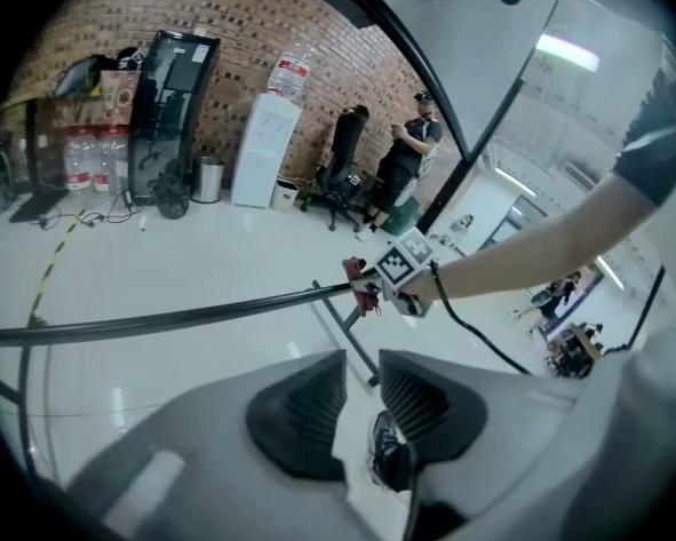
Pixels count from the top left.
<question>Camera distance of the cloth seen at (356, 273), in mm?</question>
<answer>407</answer>
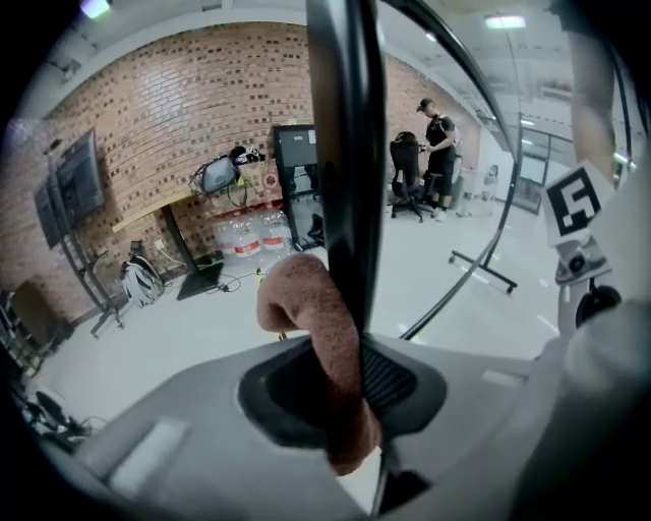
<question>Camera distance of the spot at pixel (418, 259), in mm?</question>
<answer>1121</answer>
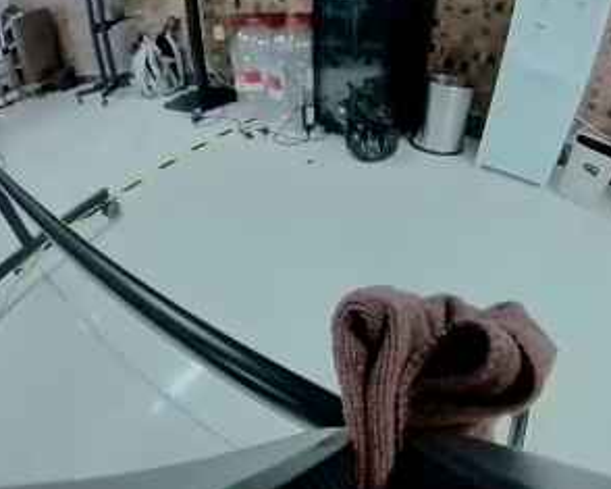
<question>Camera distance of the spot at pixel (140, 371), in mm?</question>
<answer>571</answer>
